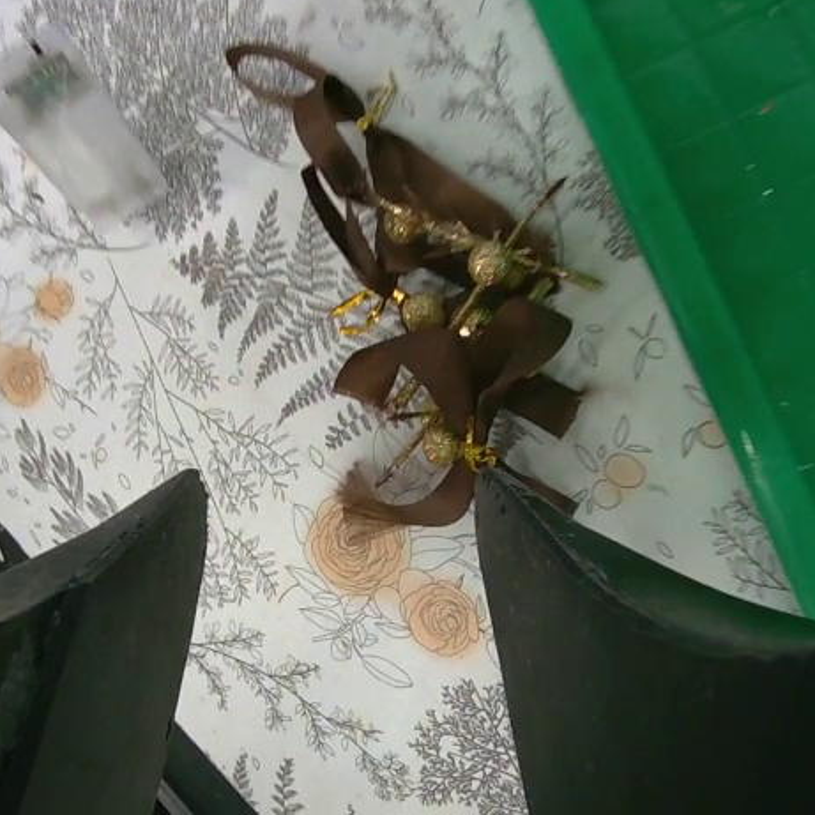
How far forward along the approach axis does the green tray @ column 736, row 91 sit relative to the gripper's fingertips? around 13.2 centimeters
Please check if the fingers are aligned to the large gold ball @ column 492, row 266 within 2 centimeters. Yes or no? no
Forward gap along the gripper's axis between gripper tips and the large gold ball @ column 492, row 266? around 8.6 centimeters
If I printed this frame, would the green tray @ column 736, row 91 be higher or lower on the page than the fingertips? higher
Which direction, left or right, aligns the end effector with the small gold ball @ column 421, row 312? right
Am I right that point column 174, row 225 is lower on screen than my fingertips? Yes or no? no
